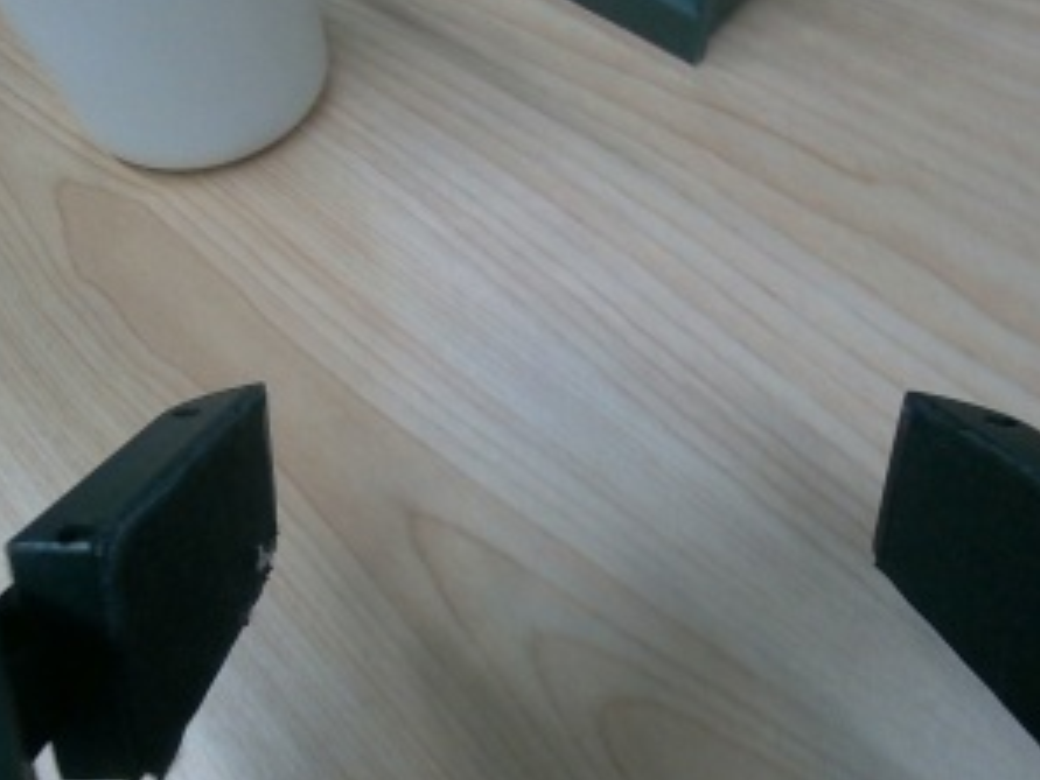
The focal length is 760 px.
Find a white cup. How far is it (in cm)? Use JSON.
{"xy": [183, 54], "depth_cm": 15.7}
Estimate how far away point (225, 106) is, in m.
0.170
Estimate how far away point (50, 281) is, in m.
0.171
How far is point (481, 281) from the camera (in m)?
0.165
